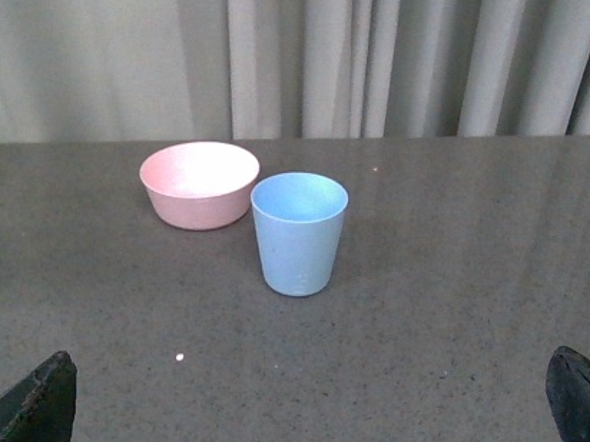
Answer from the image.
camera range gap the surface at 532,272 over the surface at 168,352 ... 10 centimeters
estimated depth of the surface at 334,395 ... 39 centimeters
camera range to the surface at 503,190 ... 65 centimeters
